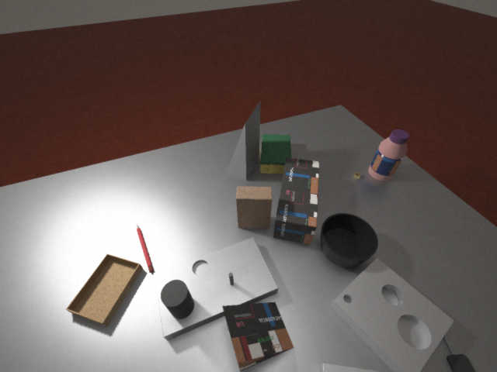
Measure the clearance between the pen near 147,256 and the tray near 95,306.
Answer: 7 mm
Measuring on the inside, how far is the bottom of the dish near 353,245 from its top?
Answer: 35 mm
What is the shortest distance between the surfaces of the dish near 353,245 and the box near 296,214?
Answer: 10 mm
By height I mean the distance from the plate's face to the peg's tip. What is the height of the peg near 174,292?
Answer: 51 mm
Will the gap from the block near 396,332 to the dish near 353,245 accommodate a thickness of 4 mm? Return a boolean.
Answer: True
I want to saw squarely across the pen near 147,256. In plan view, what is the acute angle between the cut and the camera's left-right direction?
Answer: 29°
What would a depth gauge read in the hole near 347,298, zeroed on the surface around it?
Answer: 12 mm
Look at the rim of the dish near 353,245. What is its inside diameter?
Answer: 82 mm
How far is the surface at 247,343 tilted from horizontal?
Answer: 41°
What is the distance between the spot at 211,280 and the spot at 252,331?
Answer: 96 mm
